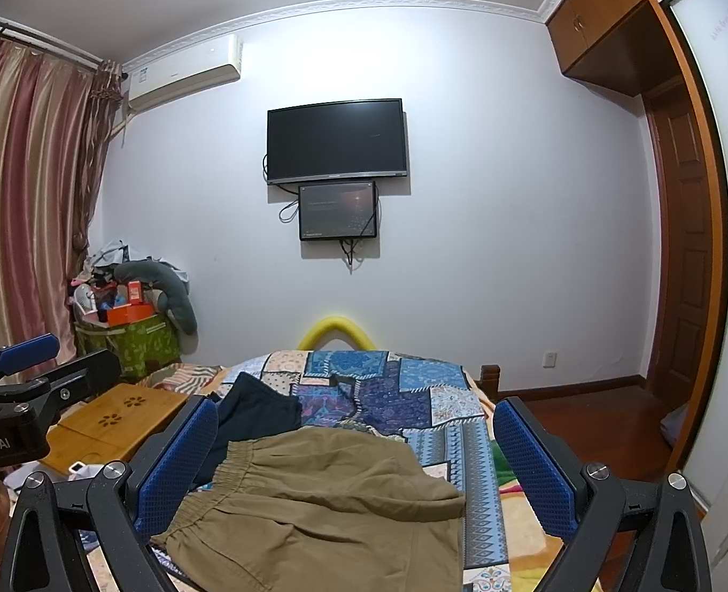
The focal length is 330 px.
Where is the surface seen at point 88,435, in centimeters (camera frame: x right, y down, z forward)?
(-75.2, 37.4, 60.9)

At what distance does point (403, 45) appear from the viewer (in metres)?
1.51

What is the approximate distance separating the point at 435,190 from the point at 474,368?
999 mm

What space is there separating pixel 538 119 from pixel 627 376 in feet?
5.89

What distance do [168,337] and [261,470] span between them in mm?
1583

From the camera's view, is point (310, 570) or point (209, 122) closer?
point (310, 570)

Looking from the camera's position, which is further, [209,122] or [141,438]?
[209,122]

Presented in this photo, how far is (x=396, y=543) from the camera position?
0.34m

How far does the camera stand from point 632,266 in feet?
5.29

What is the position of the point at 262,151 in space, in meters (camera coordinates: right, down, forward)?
(-0.559, -0.809, 1.661)

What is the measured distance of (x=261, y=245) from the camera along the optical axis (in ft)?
5.71

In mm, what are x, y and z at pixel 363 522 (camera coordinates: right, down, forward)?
(1, 313, 381)

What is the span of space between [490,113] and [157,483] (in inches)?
78.03

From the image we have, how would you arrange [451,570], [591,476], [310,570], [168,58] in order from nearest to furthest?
1. [591,476]
2. [310,570]
3. [451,570]
4. [168,58]

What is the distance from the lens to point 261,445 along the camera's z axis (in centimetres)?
55.0

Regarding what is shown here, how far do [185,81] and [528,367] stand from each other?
2.74 meters

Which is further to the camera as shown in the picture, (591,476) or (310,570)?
(310,570)

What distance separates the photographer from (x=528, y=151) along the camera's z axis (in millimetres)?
1568

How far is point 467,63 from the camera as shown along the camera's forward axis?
150.7cm

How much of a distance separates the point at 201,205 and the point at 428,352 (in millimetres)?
1552

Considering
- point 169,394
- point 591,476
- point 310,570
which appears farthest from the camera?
point 169,394

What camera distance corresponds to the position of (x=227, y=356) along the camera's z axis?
1.85m

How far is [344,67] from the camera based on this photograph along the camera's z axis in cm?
155.6
